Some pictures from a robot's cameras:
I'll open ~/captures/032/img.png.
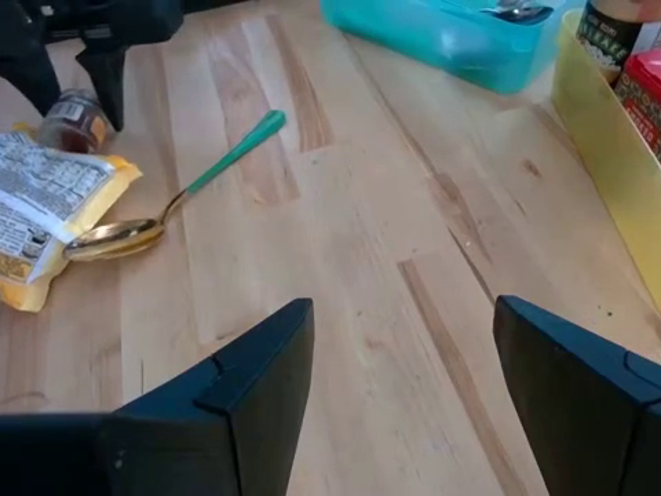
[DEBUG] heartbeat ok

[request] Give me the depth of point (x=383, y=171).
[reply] ~348 millimetres
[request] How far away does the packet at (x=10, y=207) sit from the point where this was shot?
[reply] ~310 millimetres
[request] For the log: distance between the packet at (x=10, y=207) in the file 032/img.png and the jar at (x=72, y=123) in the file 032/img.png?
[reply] ~90 millimetres
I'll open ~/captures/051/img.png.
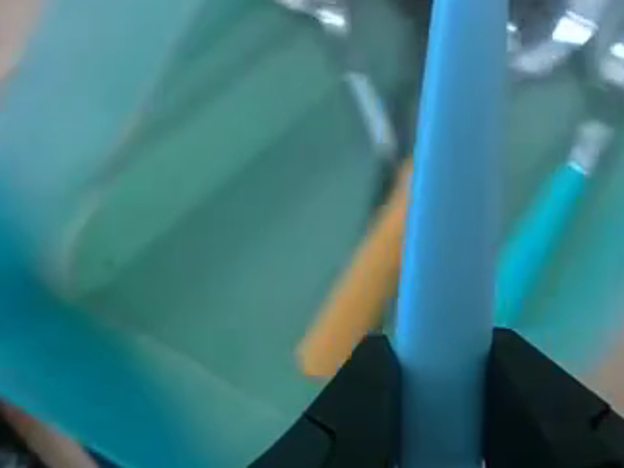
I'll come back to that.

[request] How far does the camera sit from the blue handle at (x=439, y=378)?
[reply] ~90 millimetres
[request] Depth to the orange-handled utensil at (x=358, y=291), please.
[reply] ~232 millimetres
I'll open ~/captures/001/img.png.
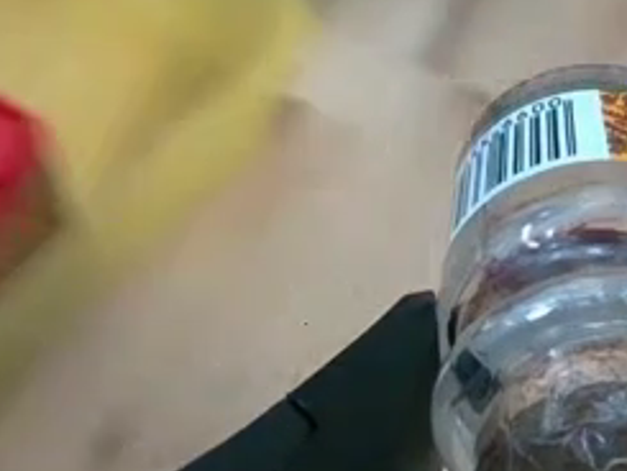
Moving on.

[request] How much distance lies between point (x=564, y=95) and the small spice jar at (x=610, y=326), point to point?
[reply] ~41 millimetres
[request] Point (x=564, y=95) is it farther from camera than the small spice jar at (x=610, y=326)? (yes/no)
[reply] yes
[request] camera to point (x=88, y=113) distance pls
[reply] ~357 millimetres
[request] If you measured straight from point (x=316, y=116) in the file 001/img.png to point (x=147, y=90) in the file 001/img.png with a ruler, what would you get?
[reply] ~69 millimetres
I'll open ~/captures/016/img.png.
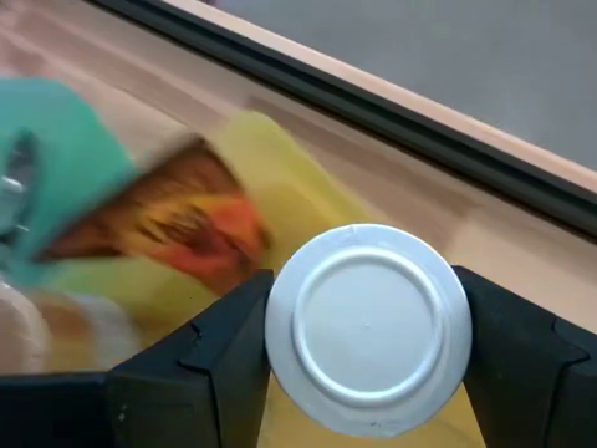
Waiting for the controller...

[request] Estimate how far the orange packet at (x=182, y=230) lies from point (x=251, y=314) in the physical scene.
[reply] ~123 millimetres
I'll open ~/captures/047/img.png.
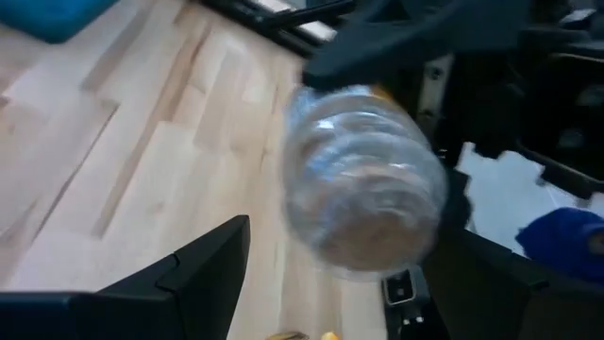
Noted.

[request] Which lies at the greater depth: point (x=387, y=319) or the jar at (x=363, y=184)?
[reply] point (x=387, y=319)
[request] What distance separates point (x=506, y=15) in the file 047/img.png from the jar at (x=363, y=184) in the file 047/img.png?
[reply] ~88 millimetres
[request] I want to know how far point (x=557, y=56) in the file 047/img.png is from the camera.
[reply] ~122 millimetres
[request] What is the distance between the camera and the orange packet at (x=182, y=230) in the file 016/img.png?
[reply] ~194 millimetres
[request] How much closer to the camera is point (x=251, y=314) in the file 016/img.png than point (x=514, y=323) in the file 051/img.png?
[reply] 150 millimetres
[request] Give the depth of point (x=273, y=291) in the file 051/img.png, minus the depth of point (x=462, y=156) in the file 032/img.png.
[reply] -95 millimetres
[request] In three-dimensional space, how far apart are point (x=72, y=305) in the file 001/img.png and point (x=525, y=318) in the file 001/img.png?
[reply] ~263 millimetres
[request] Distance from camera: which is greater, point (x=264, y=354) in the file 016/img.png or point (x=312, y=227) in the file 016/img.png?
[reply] point (x=312, y=227) in the file 016/img.png
